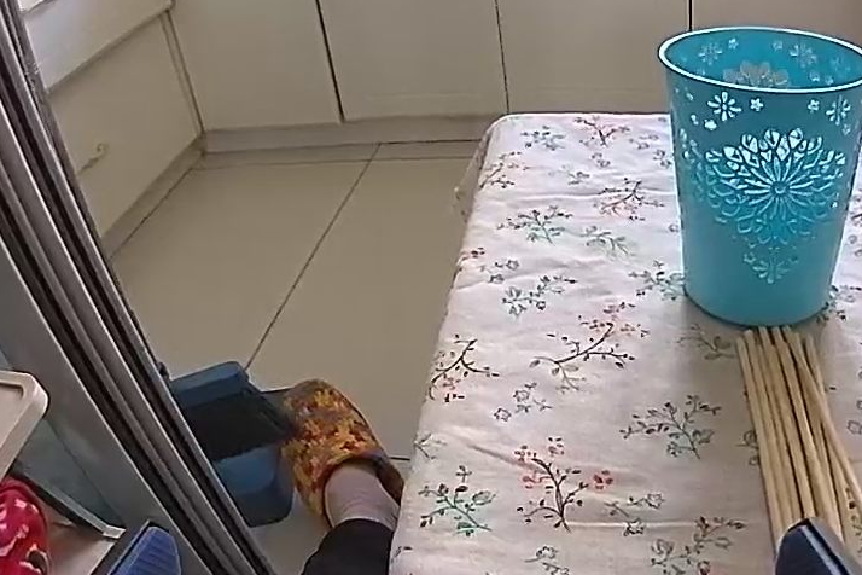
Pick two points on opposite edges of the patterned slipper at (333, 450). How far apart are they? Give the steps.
Real span ≈ 10.7 cm
Endpoints: (292, 475), (371, 428)
Apparent span = √((371 − 292)² + (475 − 428)²) = 92 px
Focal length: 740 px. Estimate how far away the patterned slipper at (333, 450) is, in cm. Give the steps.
Depth = focal length × real span / apparent span = 740 × 10.7 / 92 = 86.1 cm
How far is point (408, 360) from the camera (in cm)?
111.2
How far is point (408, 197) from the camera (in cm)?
145.3
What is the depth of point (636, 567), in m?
0.325
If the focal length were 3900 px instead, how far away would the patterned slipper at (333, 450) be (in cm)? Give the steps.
Depth = focal length × real span / apparent span = 3900 × 10.7 / 92 = 453.6 cm
